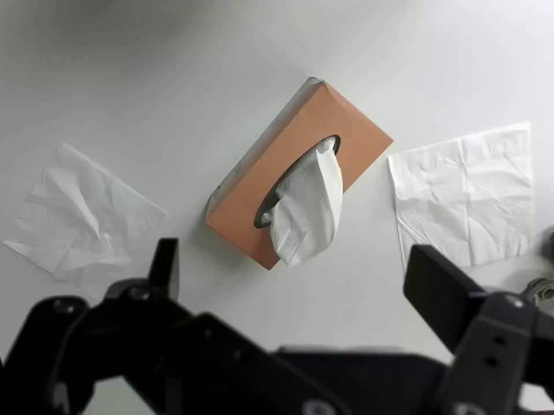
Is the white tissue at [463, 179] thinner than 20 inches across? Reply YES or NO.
YES
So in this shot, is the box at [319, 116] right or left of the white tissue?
left
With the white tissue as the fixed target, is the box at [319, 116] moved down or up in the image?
down
